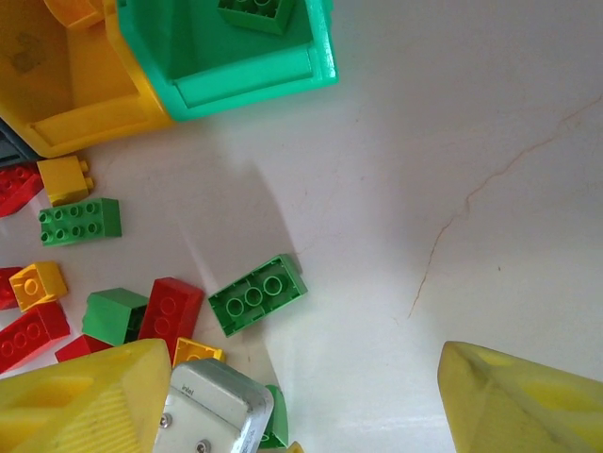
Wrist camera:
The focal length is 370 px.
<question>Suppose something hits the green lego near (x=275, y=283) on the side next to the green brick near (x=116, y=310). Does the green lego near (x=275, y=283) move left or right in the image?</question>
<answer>Right.</answer>
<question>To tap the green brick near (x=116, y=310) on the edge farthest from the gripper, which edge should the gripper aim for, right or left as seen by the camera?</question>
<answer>Left.</answer>
